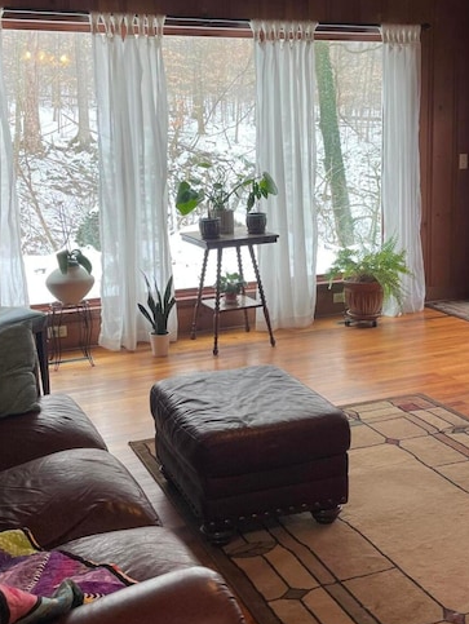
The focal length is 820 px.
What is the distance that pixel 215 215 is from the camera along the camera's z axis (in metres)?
5.46

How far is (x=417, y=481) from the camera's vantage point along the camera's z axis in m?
3.36

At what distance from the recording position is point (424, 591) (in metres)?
2.61

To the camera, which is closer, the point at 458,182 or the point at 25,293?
the point at 25,293

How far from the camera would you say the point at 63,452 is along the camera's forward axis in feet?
8.60

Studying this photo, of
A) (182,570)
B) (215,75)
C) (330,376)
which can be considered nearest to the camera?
(182,570)

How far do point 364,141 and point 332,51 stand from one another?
726mm

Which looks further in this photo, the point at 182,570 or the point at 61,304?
the point at 61,304

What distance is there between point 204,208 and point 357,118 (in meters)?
1.40

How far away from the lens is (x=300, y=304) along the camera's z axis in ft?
19.5

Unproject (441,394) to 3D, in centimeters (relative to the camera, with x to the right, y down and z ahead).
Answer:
(111, 44, 441)

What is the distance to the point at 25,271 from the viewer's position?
5213 mm

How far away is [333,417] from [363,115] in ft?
12.3

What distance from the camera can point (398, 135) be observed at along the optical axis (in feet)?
19.8

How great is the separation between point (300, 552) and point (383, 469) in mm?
734

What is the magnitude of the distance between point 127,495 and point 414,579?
39.1 inches

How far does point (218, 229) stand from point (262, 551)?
2857mm

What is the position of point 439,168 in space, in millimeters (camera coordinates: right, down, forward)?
(1640, -1143, 6418)

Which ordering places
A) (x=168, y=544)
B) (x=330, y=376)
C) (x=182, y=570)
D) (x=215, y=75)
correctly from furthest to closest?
(x=215, y=75) > (x=330, y=376) > (x=168, y=544) > (x=182, y=570)

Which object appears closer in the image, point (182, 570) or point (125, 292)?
point (182, 570)

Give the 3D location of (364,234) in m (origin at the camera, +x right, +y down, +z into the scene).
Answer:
(1.02, -0.61, 6.38)

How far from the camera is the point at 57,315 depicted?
5505 millimetres

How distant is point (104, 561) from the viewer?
77.3 inches
